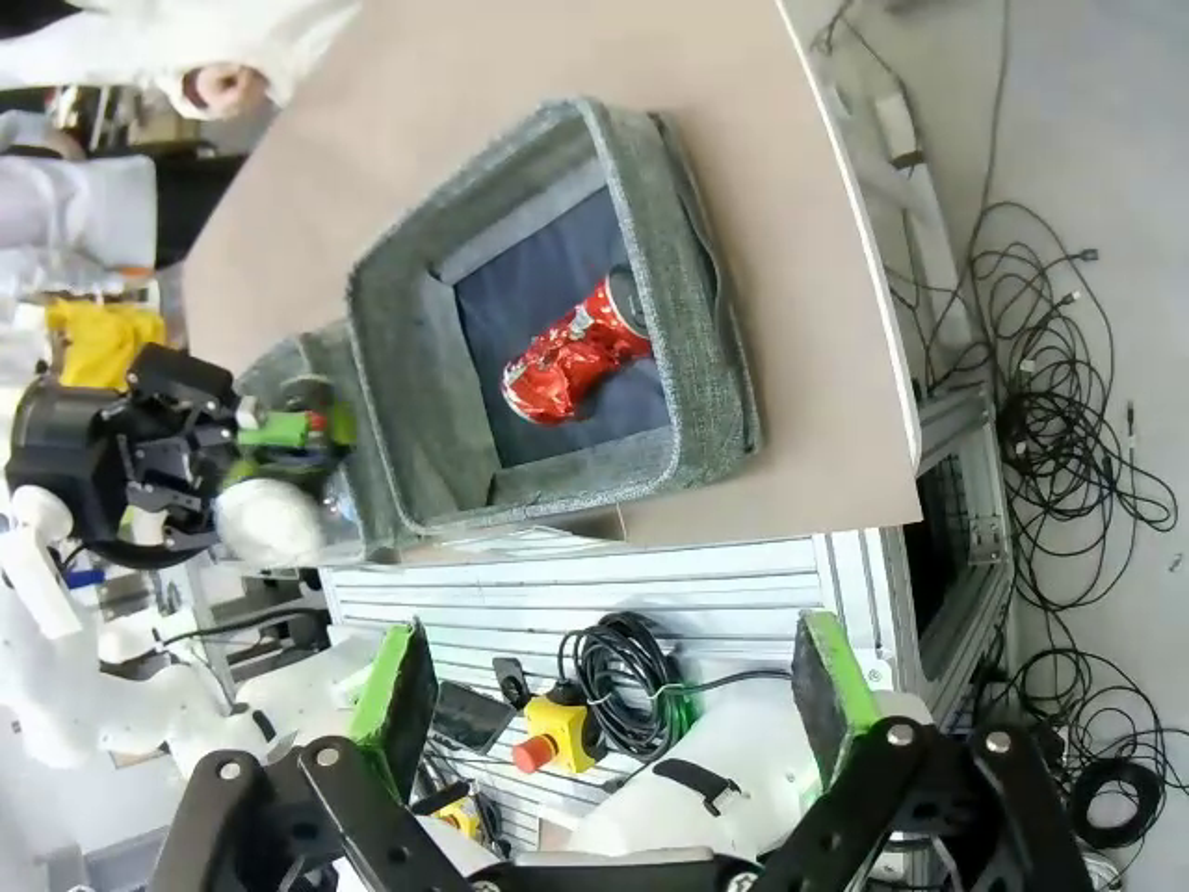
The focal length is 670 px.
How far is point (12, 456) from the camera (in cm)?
27.8
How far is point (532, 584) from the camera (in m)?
0.784
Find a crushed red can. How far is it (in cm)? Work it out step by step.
Pixel: (601, 335)
Edge pixels: (555, 322), (603, 377)
Span in the image = sqrt((603 - 555)^2 + (377 - 322)^2) = 73 px
Actual span ≈ 4.6 cm
Distance = focal length * actual span / span in the image = 670 * 4.6 / 73 = 42.2 cm
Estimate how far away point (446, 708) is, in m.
0.807
